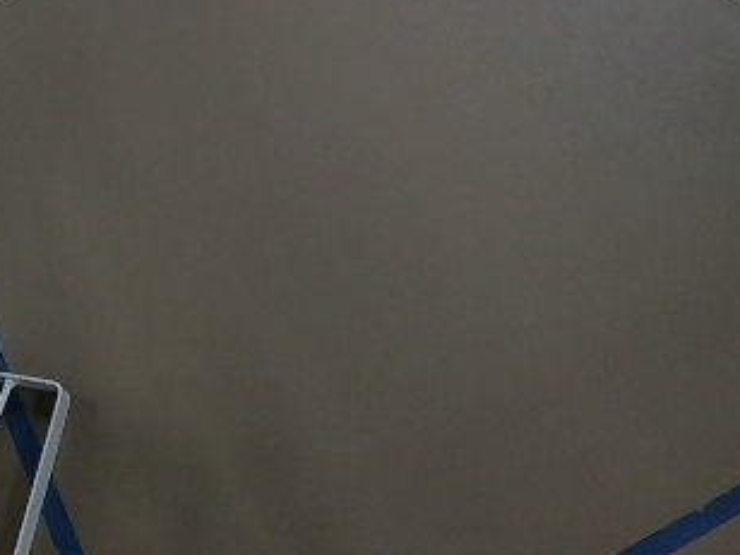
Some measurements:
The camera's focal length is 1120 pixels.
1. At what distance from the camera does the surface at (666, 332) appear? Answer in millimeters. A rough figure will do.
495
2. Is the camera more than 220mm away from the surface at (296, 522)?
Yes
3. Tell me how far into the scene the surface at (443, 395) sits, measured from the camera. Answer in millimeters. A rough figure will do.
488
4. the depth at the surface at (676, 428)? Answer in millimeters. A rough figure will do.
479
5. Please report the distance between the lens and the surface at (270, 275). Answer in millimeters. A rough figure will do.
511
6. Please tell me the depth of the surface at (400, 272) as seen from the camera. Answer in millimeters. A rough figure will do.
510
